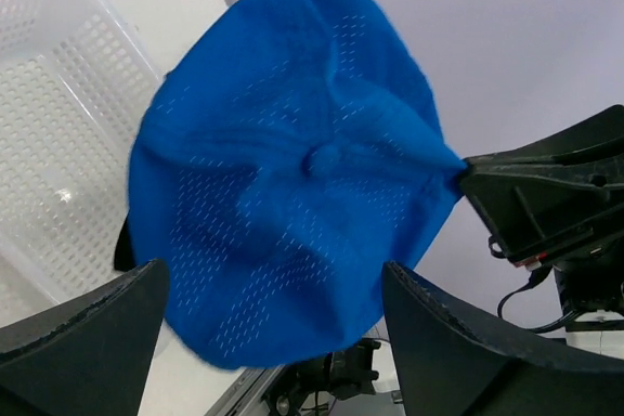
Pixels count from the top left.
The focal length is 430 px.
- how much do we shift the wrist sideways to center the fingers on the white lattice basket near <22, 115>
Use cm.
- Roughly 28.9 cm left for the white lattice basket near <22, 115>.
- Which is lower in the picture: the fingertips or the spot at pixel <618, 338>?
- The spot at pixel <618, 338> is lower in the picture.
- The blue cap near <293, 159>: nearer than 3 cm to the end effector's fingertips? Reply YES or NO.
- NO
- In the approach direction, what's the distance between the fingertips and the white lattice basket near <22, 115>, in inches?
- Something like 11.4 in.
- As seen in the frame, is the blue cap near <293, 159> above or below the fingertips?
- The blue cap near <293, 159> appears above the fingertips in the frame.
